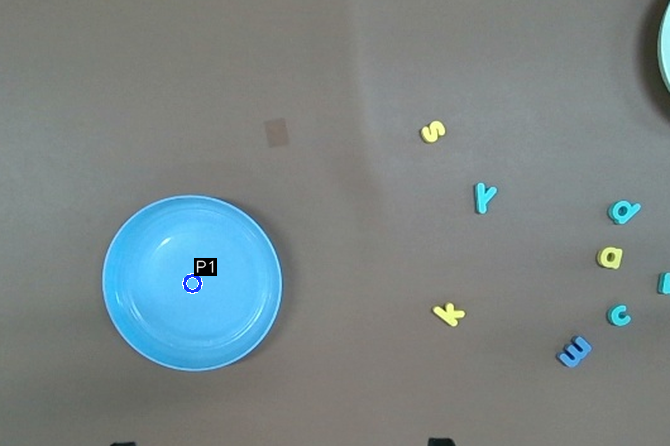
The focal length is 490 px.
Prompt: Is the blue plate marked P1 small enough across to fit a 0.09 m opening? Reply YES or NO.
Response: NO

